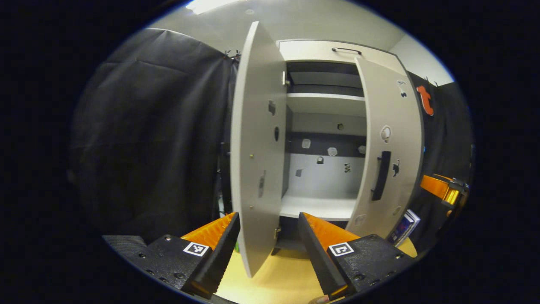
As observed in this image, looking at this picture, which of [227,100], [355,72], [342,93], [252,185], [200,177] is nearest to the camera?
[252,185]

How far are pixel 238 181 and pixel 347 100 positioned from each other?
1.381 feet

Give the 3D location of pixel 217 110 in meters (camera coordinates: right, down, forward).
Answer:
(-0.298, -0.264, 0.703)

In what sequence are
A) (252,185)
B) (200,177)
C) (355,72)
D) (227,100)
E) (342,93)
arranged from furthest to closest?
(227,100) → (200,177) → (342,93) → (355,72) → (252,185)

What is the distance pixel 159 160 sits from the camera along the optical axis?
16.82 inches

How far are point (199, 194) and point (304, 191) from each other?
54.3 centimetres

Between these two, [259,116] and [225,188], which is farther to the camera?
[225,188]

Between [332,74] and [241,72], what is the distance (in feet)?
1.520

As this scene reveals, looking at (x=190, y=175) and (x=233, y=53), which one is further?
(x=233, y=53)

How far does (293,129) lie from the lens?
655 millimetres

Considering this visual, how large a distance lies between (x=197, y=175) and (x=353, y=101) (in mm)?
762

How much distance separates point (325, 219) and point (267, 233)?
0.653 ft

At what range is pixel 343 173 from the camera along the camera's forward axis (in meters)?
0.577

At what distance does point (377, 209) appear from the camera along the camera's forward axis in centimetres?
28.7

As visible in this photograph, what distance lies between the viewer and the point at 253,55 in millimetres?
159

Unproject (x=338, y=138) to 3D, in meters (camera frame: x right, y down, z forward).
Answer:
(0.322, -0.071, 0.579)

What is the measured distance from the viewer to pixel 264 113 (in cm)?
22.2

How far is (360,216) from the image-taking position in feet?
0.996

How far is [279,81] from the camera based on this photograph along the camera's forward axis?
0.304m

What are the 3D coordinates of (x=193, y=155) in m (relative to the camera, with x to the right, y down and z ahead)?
(-0.370, 0.020, 0.587)

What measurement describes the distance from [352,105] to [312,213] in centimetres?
45.2

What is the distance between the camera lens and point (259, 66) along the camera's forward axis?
0.605 ft

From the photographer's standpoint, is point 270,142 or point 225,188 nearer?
point 270,142
